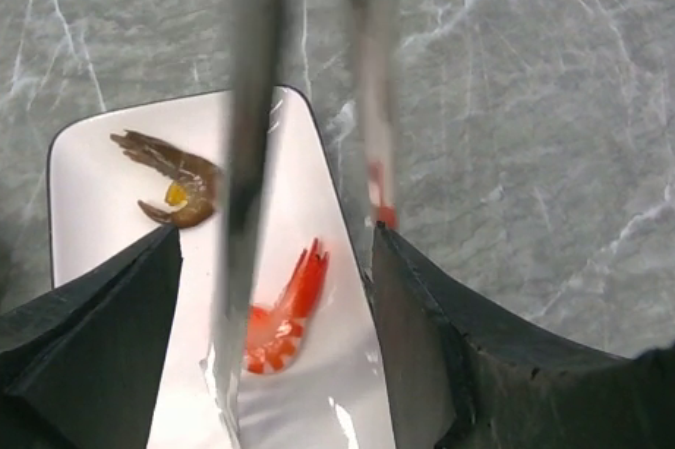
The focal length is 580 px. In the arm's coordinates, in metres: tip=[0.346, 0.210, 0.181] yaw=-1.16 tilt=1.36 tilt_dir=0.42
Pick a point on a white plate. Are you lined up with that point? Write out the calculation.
White plate: at (317, 433)
Where the gripper would land if lowered vertically: (291, 353)
Gap right in the picture: about 0.012 m
Gap up in the picture: about -0.037 m
Picture right, in the arm's axes = (cos(yaw), sin(yaw)) = (cos(-1.16), sin(-1.16)) = (0.399, -0.917)
Picture up, in the arm's axes = (-sin(yaw), cos(yaw)) = (0.917, 0.399)
Move = gap right * picture right + gap up * picture up = 0.012 * (0.399, -0.917) + (-0.037) * (0.917, 0.399) = (-0.029, -0.026) m
New position = tip + move = (0.346, 0.210) + (-0.029, -0.026) = (0.317, 0.184) m
Distance to move = sqrt((-0.029)^2 + (-0.026)^2) = 0.039 m
Lined up (within 0.02 m)? 0.039 >= 0.02, so no
